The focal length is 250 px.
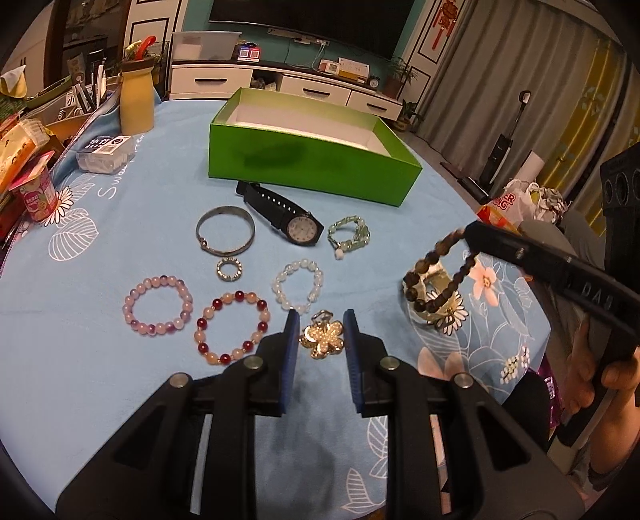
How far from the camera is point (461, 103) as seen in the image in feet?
6.207

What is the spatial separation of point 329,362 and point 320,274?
0.080 metres

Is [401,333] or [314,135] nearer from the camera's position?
[401,333]

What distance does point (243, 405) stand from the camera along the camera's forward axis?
57 mm

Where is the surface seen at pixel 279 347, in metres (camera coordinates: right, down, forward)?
(-0.016, 0.037, 0.090)

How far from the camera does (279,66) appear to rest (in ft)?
4.647

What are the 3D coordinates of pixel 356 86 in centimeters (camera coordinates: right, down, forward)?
(30.9, -141.2, 171.2)

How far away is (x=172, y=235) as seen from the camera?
20.4cm

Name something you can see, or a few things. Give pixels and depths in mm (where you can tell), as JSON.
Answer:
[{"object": "small ring", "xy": [221, 269]}, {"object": "yellow bottle", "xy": [137, 104], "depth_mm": 268}, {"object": "clear plastic case", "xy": [105, 154]}, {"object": "blue tablecloth", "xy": [120, 380]}, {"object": "gold flower brooch", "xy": [323, 337], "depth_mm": 120}, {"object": "open green box", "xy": [312, 160], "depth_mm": 278}]

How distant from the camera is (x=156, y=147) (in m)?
0.290

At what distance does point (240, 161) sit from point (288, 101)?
0.688ft

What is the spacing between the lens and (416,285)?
0.218m

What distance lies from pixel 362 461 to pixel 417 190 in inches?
16.57

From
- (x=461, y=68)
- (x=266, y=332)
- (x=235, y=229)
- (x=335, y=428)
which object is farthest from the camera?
(x=461, y=68)

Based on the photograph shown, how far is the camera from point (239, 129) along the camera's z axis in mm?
234

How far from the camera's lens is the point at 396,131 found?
93.04 inches

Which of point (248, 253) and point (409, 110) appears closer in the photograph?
point (248, 253)

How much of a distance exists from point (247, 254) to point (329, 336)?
12.8 cm
